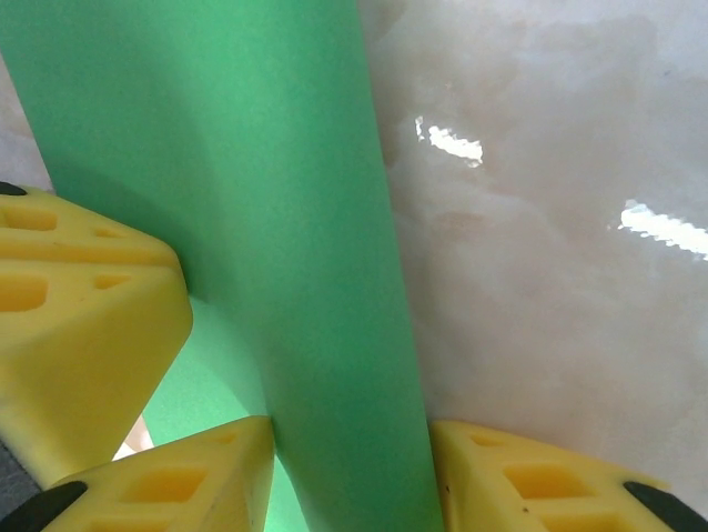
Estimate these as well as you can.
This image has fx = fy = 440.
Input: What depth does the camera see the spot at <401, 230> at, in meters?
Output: I'd estimate 0.078 meters.
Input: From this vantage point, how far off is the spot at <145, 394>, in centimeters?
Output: 8.0 centimeters.
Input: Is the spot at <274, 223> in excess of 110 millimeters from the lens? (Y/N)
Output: N
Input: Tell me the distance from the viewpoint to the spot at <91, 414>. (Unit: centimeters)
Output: About 6.9 centimeters.
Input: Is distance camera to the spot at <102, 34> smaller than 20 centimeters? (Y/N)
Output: Y
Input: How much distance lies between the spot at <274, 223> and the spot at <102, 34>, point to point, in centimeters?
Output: That's roughly 5.1 centimeters.
